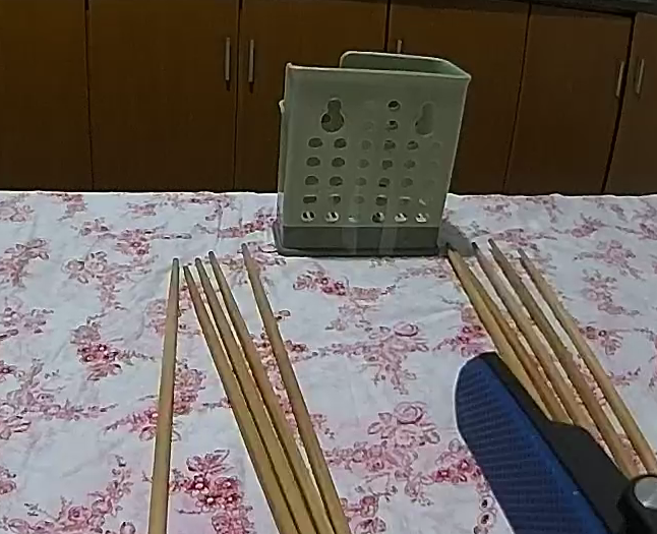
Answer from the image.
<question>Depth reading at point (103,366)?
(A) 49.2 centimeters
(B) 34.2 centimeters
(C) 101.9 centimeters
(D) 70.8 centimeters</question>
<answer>B</answer>
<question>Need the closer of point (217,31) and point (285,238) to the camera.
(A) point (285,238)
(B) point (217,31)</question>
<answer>A</answer>
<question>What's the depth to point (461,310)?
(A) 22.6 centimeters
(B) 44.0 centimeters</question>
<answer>B</answer>
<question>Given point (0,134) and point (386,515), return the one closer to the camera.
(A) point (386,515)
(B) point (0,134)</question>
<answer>A</answer>
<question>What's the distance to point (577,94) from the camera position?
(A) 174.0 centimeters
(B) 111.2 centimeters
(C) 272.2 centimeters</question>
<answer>A</answer>
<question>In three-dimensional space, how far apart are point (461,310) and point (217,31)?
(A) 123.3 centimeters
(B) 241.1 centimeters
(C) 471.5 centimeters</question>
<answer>A</answer>
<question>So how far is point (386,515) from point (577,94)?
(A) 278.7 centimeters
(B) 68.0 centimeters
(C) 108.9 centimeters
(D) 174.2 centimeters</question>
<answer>D</answer>
